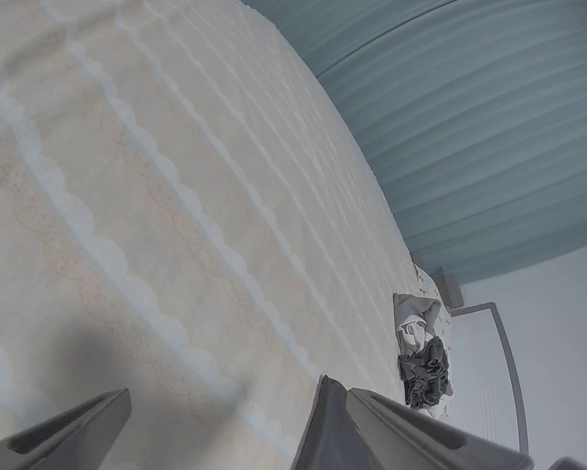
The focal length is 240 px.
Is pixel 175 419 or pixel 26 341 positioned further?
pixel 175 419

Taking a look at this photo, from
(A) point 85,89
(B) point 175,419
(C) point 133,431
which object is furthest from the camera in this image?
(A) point 85,89

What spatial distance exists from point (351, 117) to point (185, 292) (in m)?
1.59

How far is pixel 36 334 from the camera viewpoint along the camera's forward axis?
0.181 ft

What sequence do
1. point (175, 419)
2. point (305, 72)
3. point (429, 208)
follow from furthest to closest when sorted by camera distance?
point (429, 208)
point (305, 72)
point (175, 419)

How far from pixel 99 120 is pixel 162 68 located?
0.386ft

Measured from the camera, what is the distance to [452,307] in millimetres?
1462

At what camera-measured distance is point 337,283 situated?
32.7 cm

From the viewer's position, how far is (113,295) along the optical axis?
0.306 ft

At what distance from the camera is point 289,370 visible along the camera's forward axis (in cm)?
18.4

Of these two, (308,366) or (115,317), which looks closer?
(115,317)

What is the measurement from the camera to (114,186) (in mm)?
116

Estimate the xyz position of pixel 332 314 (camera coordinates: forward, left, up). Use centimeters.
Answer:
(28.5, -5.1, -9.5)

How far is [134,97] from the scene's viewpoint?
0.504 ft

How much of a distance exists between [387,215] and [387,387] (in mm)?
783

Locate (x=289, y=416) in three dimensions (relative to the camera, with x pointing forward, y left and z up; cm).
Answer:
(16.3, -0.3, -14.9)

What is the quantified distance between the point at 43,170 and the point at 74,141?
0.099ft

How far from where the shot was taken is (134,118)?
147 mm

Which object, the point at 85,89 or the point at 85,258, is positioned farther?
the point at 85,89

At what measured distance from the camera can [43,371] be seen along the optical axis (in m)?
0.05

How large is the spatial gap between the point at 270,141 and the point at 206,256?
219 mm

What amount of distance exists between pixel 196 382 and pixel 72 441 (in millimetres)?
88

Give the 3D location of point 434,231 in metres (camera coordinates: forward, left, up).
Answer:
(1.618, -0.996, 0.053)
